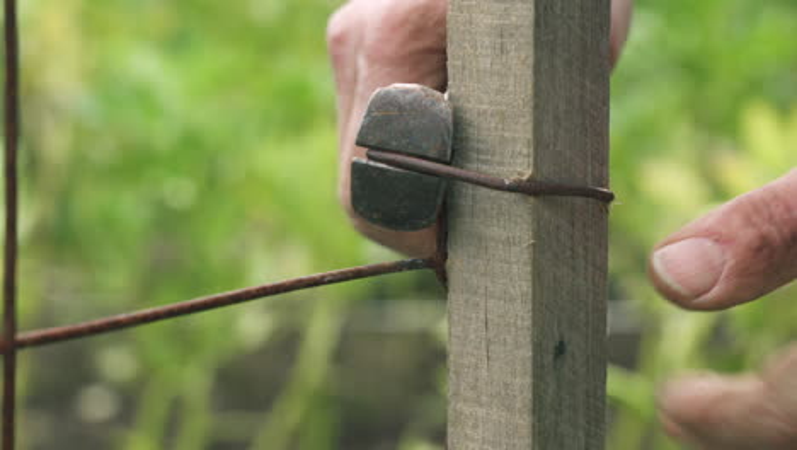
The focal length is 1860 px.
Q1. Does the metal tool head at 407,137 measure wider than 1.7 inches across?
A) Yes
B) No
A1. B)

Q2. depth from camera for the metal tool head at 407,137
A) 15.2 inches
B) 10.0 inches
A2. A)

